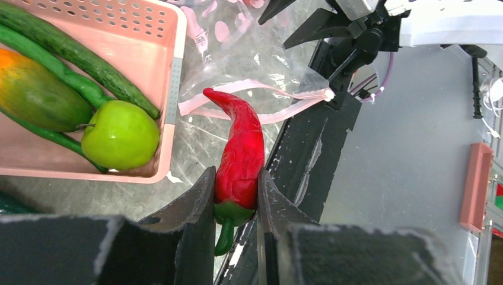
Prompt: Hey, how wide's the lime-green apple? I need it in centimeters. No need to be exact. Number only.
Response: 7

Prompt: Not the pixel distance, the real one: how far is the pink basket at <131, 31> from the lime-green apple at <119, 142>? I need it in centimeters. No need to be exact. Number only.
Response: 17

